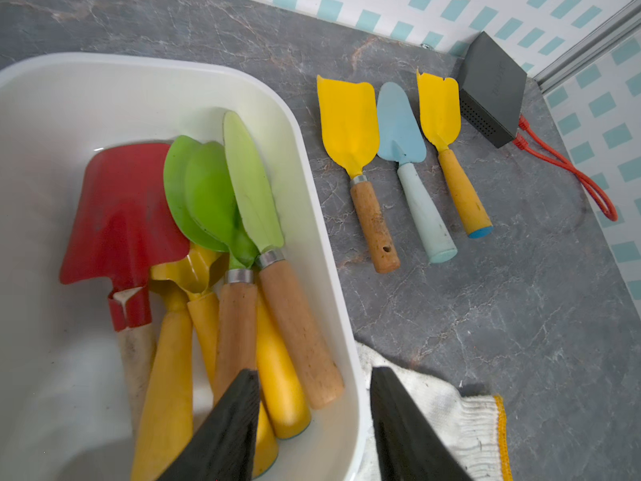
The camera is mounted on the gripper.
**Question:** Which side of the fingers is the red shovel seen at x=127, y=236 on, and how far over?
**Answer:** 107 millimetres to the left

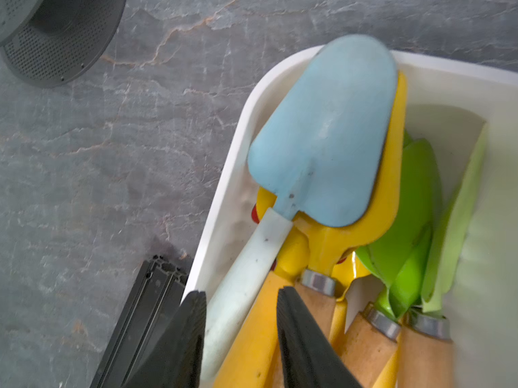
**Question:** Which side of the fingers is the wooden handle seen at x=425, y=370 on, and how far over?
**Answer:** 94 millimetres to the right

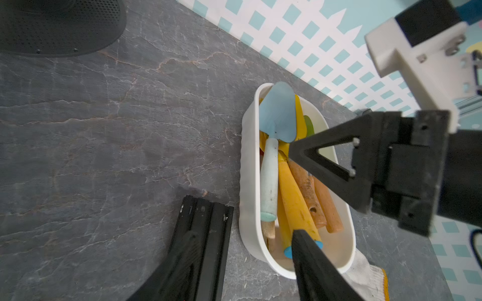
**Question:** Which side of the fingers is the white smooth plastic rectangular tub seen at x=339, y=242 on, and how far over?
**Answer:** 131 millimetres to the right

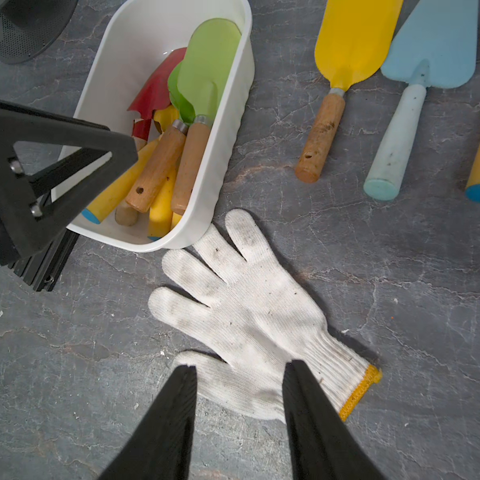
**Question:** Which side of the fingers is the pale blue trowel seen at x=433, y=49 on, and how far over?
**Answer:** 173 millimetres to the right

